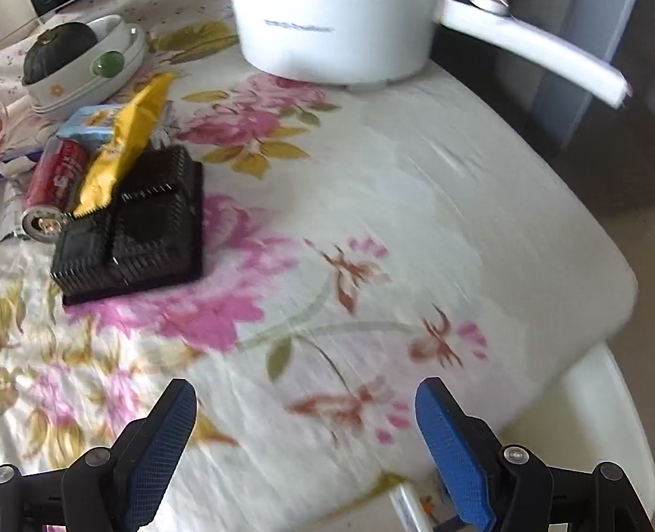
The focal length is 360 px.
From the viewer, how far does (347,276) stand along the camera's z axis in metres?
0.226

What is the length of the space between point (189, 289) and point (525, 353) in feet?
0.720

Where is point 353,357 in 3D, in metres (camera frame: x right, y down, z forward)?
(0.015, 0.052, 0.199)

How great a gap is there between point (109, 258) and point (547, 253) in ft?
1.010

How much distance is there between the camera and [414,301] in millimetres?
218

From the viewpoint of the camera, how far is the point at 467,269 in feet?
0.753

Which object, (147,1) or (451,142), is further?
(147,1)

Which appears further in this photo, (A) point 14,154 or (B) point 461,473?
(A) point 14,154

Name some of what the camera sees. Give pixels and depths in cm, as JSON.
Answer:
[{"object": "can", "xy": [55, 183], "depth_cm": 22.3}]

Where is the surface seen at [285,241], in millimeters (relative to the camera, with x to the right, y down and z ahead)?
(-28, -17, 240)

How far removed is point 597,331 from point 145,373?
0.309m

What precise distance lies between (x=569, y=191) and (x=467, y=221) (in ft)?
0.426

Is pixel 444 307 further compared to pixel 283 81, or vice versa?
pixel 283 81

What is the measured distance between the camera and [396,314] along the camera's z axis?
0.213 metres

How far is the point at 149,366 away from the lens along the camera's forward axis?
194mm

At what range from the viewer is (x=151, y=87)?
217mm

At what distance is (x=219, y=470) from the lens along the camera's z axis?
0.539 ft

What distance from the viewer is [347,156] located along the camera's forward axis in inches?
11.15
